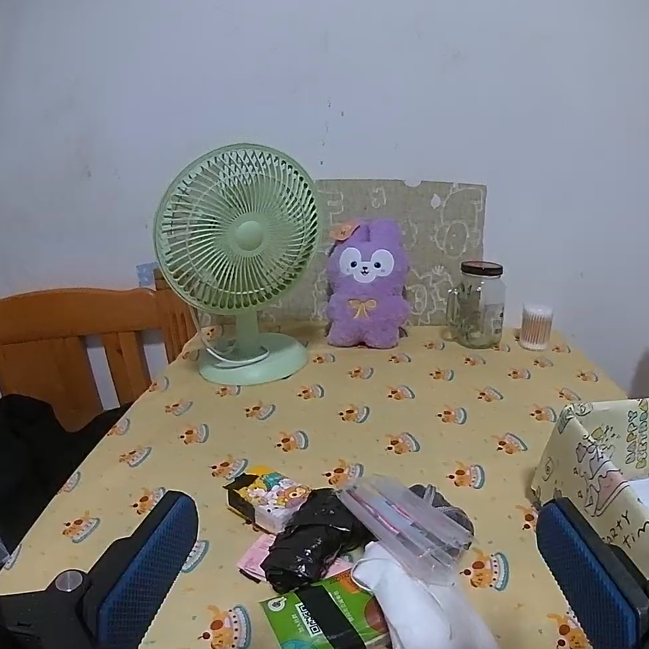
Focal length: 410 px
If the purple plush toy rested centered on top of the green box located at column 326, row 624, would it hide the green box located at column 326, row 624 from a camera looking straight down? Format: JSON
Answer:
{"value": "yes"}
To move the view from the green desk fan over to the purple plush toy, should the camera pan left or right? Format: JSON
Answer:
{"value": "right"}
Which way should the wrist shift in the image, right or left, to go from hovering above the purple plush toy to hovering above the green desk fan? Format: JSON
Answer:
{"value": "left"}
